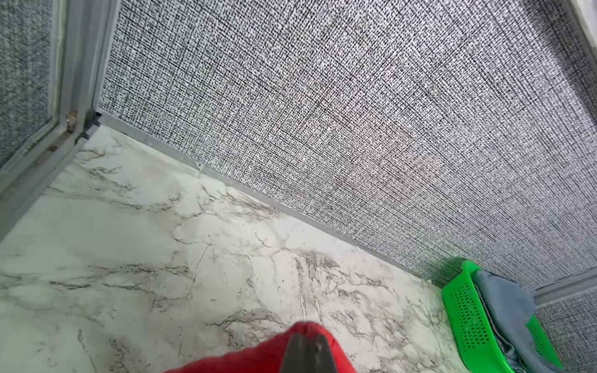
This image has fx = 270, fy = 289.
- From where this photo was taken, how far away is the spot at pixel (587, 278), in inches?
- About 28.5 in
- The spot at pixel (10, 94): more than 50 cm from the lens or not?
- No
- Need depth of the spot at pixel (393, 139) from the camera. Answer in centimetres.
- About 48.0 cm
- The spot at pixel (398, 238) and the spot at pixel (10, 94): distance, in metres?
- About 0.682 m
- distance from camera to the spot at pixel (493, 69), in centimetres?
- About 40.6 cm
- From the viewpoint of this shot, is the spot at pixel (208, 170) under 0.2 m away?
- No
